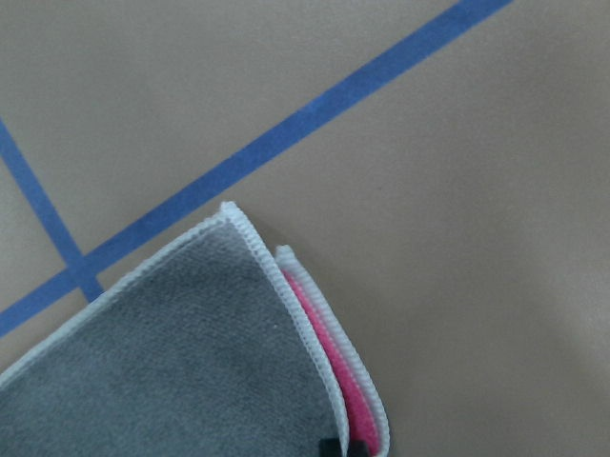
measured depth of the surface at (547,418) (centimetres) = 16.2
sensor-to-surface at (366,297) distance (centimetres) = 17.2
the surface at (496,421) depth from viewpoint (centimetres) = 16.6
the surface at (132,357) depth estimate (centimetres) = 18.4
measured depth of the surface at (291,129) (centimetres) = 17.1
